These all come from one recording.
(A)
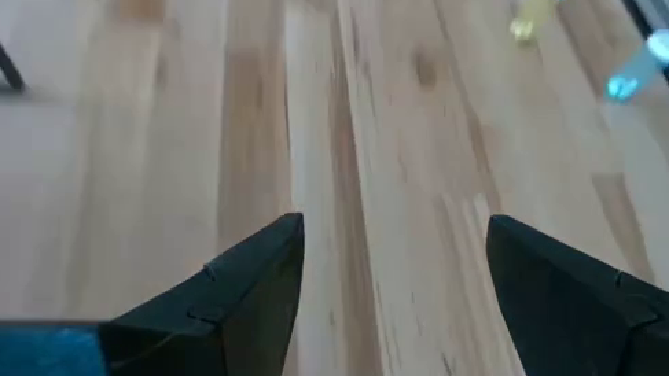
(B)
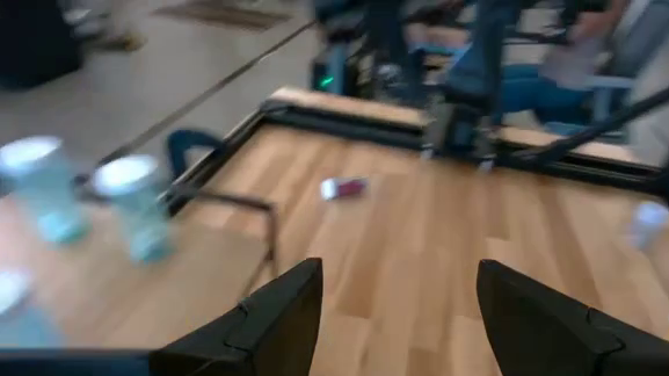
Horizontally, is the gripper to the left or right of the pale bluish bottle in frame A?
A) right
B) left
B
